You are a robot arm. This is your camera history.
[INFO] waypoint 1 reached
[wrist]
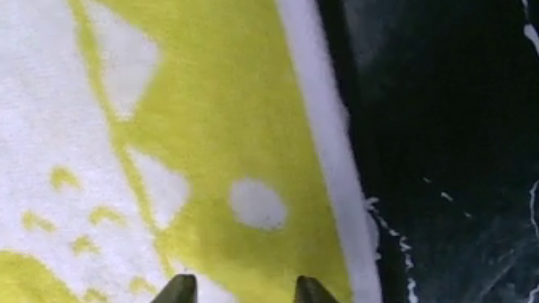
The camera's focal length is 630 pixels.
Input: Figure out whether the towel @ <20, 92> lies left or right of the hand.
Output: left
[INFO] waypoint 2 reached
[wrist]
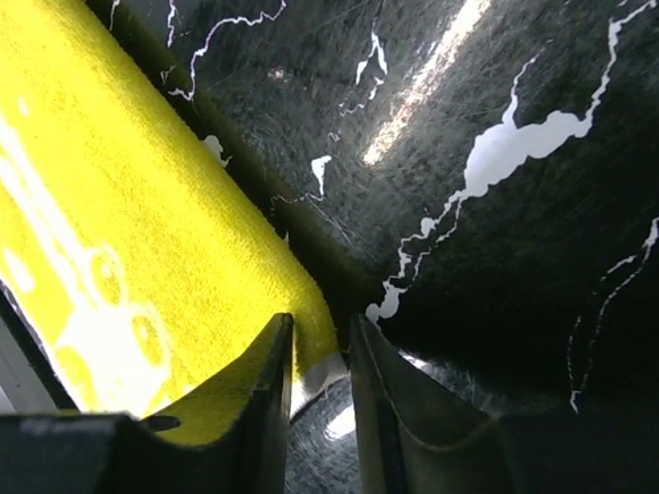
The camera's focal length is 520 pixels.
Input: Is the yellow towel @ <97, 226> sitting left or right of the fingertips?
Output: left
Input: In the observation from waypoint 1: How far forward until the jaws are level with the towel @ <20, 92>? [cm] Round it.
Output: approx. 4 centimeters
